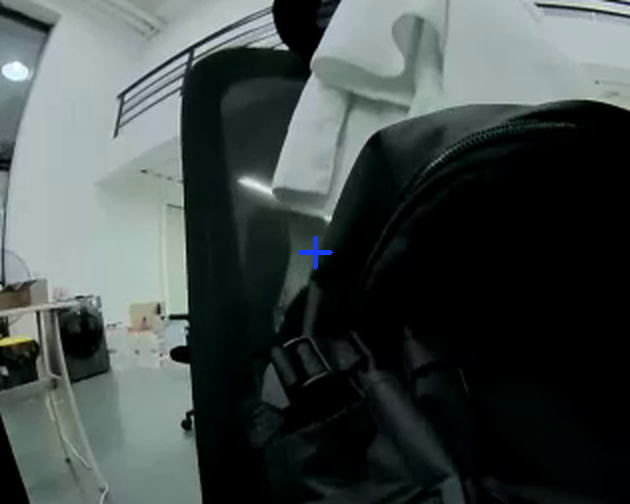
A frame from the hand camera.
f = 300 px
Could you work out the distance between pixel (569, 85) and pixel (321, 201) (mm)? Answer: approx. 269 mm
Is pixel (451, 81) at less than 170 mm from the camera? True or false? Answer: false
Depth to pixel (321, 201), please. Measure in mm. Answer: approx. 257 mm
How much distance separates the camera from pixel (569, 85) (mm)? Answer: approx. 228 mm
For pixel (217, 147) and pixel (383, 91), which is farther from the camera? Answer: pixel (217, 147)
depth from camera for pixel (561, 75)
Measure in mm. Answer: approx. 230 mm
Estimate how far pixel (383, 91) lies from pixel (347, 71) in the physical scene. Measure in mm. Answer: approx. 35 mm
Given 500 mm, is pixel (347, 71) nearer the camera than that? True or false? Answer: true
